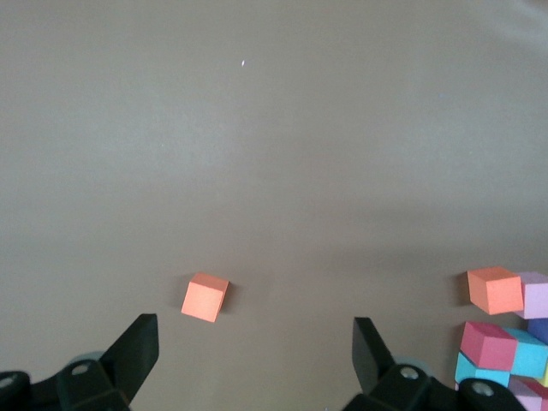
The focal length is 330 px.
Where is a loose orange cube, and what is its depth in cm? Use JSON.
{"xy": [205, 296], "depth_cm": 58.2}
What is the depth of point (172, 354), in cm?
65.8
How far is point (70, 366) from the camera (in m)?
0.11
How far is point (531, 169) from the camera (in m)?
0.60
